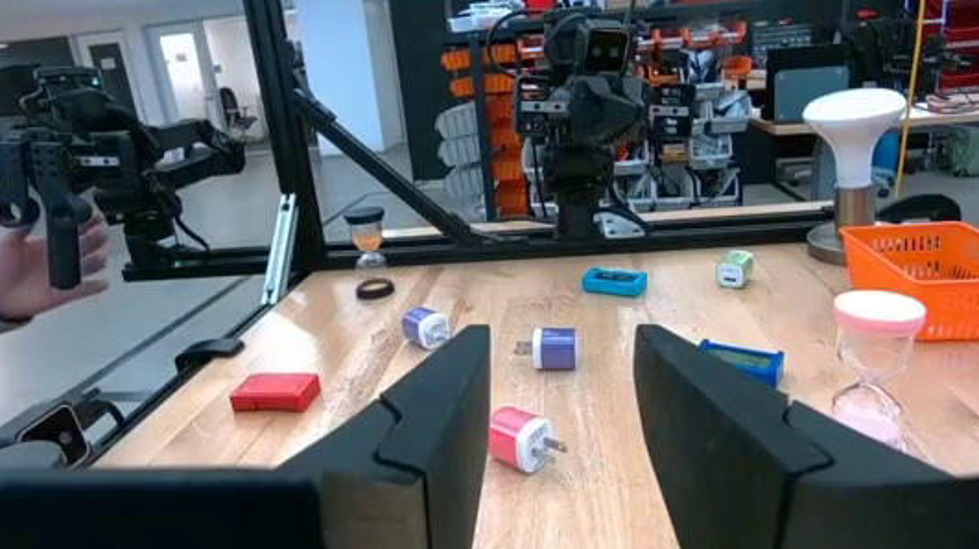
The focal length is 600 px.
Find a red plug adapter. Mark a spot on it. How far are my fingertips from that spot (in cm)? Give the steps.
Where the fingertips would meet: at (559, 345), depth ≈ 10.9 cm
Red plug adapter: at (522, 439), depth ≈ 36.6 cm
Forward = object depth − fingertip depth = 36.6 − 10.9 = 25.7 cm
Right of the fingertips ≈ 0.2 cm
Down from the fingertips ≈ 10.2 cm
Total distance = √(forward² + right² + down²) = √(25.7² + 0.2² + 10.2²) = 27.7 cm
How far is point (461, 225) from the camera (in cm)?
77.9
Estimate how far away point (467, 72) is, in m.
2.758
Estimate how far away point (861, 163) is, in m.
0.630
